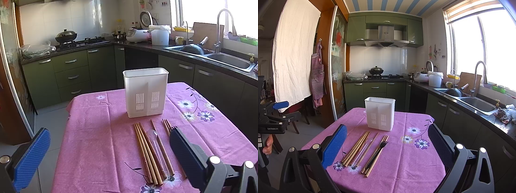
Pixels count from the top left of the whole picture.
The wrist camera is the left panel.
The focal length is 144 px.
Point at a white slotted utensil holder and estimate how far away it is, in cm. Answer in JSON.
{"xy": [145, 92], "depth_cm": 45.4}
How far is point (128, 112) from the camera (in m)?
0.491
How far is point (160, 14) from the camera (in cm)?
166.4
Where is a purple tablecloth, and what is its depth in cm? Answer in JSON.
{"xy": [101, 147], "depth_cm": 38.8}
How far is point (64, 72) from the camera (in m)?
1.818
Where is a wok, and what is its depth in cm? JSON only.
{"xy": [66, 36], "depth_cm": 177.0}
